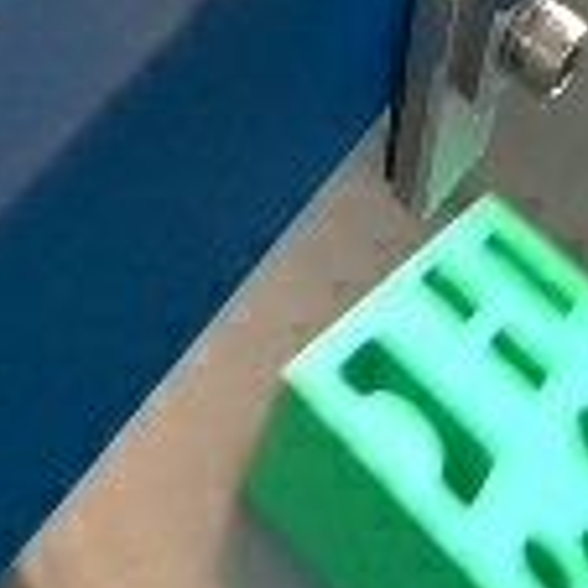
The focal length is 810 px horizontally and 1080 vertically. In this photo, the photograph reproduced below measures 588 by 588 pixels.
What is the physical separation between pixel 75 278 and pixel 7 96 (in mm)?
18

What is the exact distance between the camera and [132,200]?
9.9cm

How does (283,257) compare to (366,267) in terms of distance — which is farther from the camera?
(366,267)

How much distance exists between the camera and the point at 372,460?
294 millimetres

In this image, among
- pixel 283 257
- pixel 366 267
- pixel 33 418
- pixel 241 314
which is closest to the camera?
pixel 33 418

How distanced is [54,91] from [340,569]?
0.240m

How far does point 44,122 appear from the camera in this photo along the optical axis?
0.091m

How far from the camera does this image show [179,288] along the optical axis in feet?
0.366

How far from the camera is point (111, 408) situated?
11.0cm

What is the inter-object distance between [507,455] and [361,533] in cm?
6.9

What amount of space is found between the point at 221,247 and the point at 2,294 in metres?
0.034

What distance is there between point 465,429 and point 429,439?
26 millimetres

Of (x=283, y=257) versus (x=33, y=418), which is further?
(x=283, y=257)

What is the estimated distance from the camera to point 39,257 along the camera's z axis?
9.2cm

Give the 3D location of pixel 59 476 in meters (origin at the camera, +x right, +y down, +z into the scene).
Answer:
(-0.031, 0.018, 0.108)

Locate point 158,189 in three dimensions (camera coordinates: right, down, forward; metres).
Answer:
(-0.017, -0.010, 0.101)

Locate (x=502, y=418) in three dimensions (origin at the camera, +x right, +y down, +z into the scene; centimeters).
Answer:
(8.6, 3.8, 34.4)

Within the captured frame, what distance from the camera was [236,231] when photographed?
0.116 m

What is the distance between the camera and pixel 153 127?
97mm

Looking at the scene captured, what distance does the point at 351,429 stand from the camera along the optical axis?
11.70 inches

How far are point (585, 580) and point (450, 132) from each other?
21.8 cm

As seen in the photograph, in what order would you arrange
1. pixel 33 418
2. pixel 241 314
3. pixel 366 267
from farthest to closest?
1. pixel 366 267
2. pixel 241 314
3. pixel 33 418
